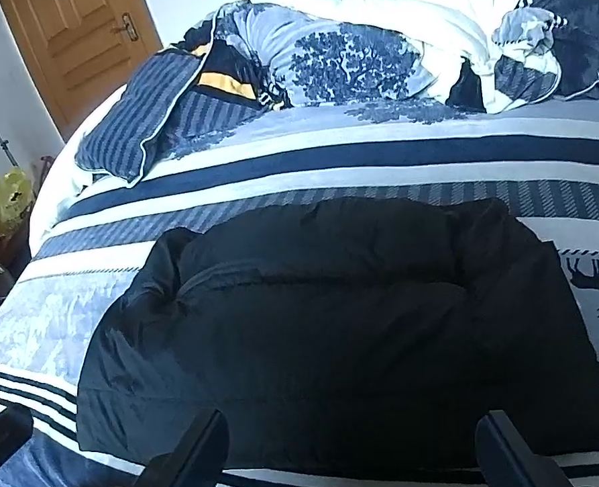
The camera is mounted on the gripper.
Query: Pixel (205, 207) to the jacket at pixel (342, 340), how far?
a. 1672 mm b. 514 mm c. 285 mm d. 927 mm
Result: b. 514 mm
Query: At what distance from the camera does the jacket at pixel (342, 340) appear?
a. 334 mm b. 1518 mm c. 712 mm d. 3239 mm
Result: a. 334 mm
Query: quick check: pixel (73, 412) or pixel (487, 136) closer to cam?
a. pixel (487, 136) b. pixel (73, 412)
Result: b. pixel (73, 412)
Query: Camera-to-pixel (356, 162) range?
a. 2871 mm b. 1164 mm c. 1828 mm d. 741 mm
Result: d. 741 mm
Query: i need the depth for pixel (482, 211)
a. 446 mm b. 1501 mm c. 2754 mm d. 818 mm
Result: a. 446 mm
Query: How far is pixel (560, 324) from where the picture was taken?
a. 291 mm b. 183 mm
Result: a. 291 mm
